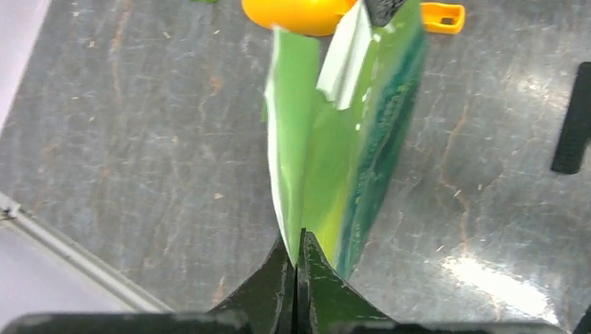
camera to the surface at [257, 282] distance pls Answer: About 3.8 inches
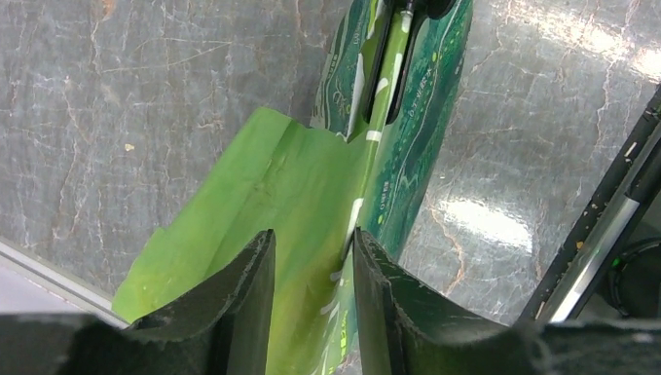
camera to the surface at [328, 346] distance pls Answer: About 5.7 inches
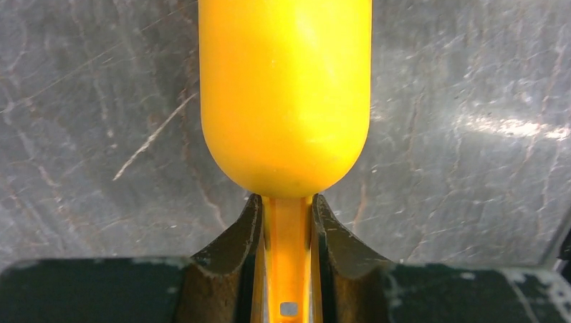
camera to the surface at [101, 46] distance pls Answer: About 5.9 inches
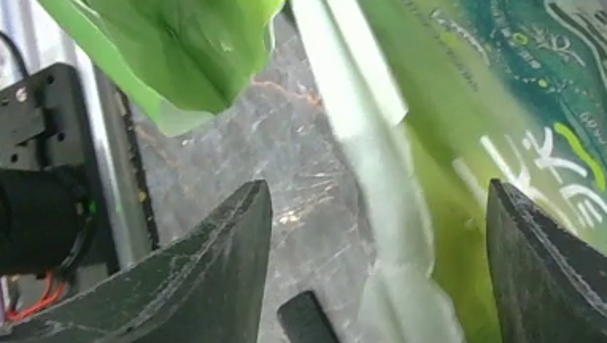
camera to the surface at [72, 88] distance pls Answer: About 18.1 inches
